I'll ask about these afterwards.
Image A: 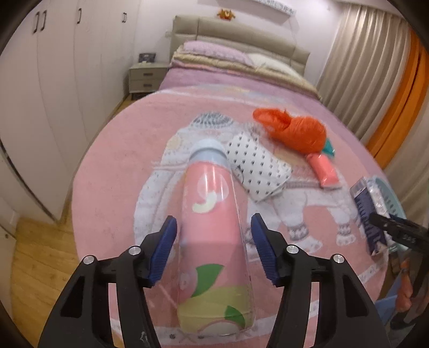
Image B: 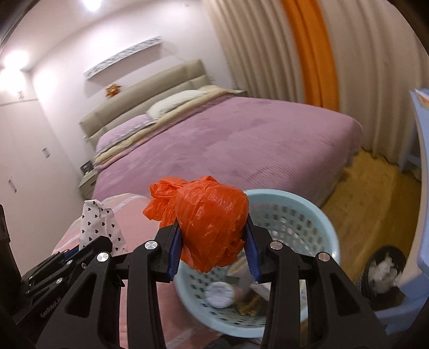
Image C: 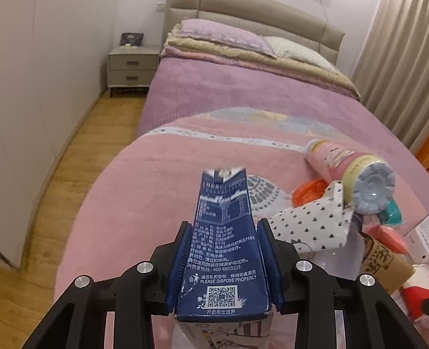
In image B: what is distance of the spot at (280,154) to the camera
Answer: approximately 66.6 centimetres
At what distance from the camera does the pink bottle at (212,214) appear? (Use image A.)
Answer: approximately 11.5 centimetres
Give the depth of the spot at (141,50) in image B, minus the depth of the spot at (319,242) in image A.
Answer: 146.2 centimetres
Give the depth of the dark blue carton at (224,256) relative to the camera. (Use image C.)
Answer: approximately 9.1 centimetres
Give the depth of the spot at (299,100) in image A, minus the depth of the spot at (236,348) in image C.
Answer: 116.3 centimetres
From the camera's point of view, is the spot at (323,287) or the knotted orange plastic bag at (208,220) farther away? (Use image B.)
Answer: the knotted orange plastic bag at (208,220)
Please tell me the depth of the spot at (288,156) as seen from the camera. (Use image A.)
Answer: approximately 23.3 centimetres
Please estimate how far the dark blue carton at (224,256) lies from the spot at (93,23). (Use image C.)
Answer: approximately 178.9 centimetres
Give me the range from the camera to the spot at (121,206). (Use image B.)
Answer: approximately 39.9 centimetres
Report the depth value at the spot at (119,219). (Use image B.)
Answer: approximately 36.1 centimetres
